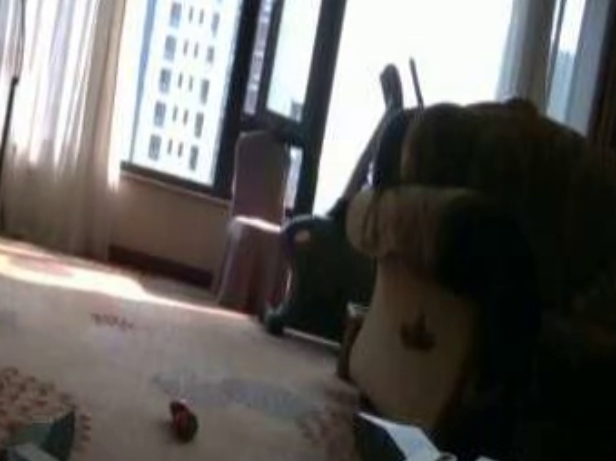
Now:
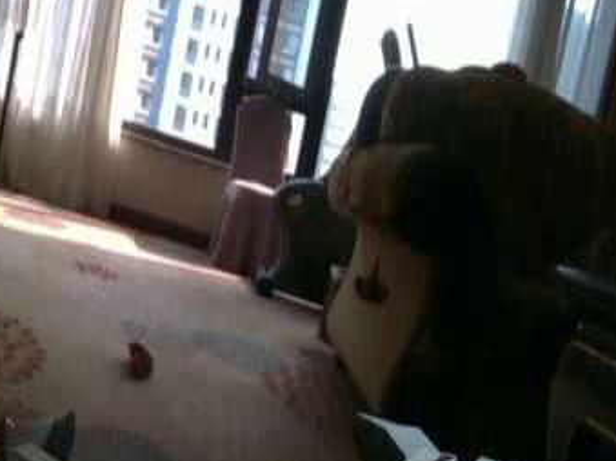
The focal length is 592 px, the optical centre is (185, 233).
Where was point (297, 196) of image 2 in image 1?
[303, 233]
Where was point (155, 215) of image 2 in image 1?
[156, 255]
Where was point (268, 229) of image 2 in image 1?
[274, 266]
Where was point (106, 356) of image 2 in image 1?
[146, 417]
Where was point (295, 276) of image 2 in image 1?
[303, 312]
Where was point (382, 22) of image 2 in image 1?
[382, 58]
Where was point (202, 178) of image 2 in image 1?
[202, 216]
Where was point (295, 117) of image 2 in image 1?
[293, 151]
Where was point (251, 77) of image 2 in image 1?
[249, 112]
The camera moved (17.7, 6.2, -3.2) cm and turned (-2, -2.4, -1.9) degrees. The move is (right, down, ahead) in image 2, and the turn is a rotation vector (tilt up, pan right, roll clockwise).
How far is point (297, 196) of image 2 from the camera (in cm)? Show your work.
Same point in image 1: (303, 233)
Lens distortion: small, but non-square pixels can throw off triangulation
Estimated depth: about 325.1 cm
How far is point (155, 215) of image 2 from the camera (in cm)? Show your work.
Same point in image 1: (156, 255)
Lens distortion: small
Without the rotation = (156, 255) rotated by (2, 2.4, 1.9) degrees = (180, 234)
Parallax in x = 180 - 155 = 25 px
Pixels from centre = 180 - 185 = -5 px
Depth = (focal length * move right - pixels from centre * move ahead) / parallax = (592 * 17.7 - (-5) * (-3.2)) / 25 = (10478.4 - 16) / 25 = 10462.4 / 25 = 418.5 cm
